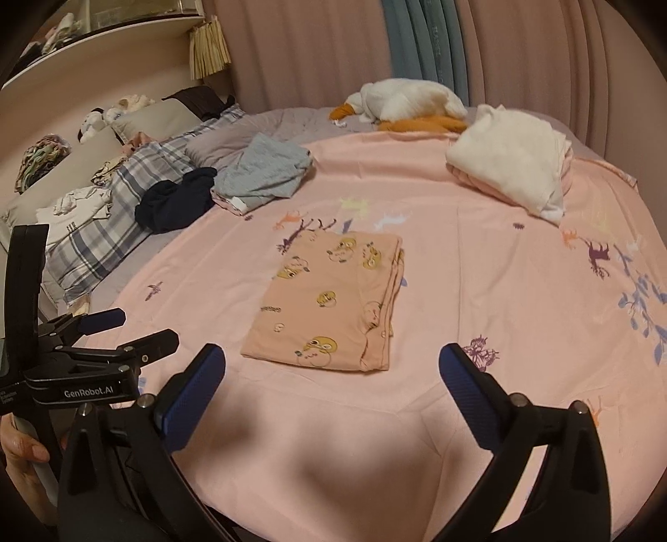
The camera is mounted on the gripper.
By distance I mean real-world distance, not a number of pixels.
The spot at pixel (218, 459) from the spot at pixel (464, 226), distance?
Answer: 51.3cm
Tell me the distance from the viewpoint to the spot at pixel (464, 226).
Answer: 42.1cm
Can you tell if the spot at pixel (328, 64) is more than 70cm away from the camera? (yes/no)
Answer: yes
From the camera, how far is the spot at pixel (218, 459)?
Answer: 20.3cm
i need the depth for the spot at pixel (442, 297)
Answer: 31.8cm
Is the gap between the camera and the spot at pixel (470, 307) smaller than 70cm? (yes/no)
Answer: yes
